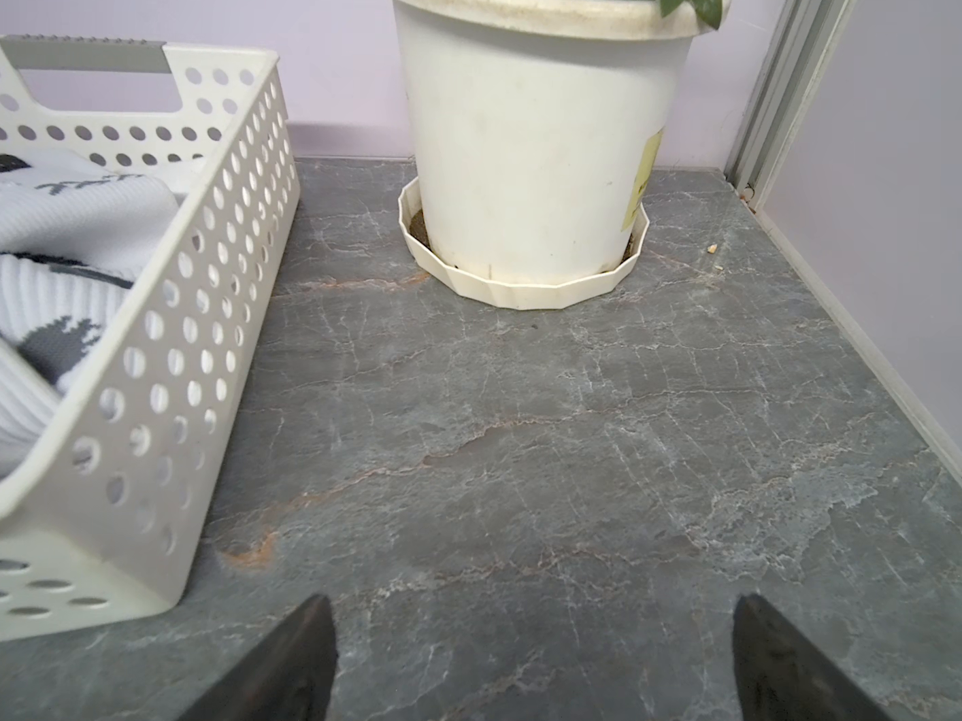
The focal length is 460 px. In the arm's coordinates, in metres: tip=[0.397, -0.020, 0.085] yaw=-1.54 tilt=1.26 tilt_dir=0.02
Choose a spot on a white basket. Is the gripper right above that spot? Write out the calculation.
White basket: pixel (67, 550)
Spot straight below the gripper: (520, 708)
Gap right in the image ≈ -0.119 m
Gap up in the image ≈ 0.018 m
Image right, in the arm's axes = (cos(yaw), sin(yaw)) = (cos(-1.54), sin(-1.54)) = (0.031, -1.000)
Image up, in the arm's axes = (-sin(yaw), cos(yaw)) = (1.000, 0.031)
Move = gap right · image right + gap up · image up = -0.119 · (0.031, -1.000) + 0.018 · (1.000, 0.031) = (0.014, 0.120) m
Target = tip + move = (0.397, -0.020) + (0.014, 0.120) = (0.411, 0.100) m
Length of the move = √(0.014² + 0.120²) = 0.121 m
Lined up (within 0.02 m)? 0.121 ≥ 0.02, so no
